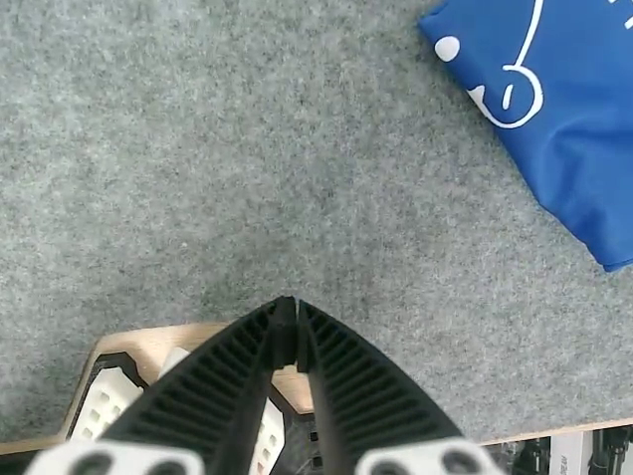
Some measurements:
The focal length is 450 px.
**Question:** Estimate the distance between the camera and the blue shirt near (555, 108).
**Answer:** roughly 19.8 centimetres

**Question:** What is the depth value of the point at (399, 88)?
**Answer:** roughly 20.8 centimetres

**Question:** Find the depth of the point at (248, 295).
**Answer:** roughly 22.8 centimetres

**Question:** So how far away from us is the point at (524, 321) in this picture?
**Answer:** roughly 24.6 centimetres

**Question:** Depth to the point at (218, 307), please.
**Answer:** roughly 22.8 centimetres

**Question:** Please tell me the depth of the point at (271, 144) as seen from the camera.
**Answer:** roughly 21.0 centimetres

**Question:** distance from camera to the point at (475, 292)?
**Answer:** roughly 23.8 centimetres

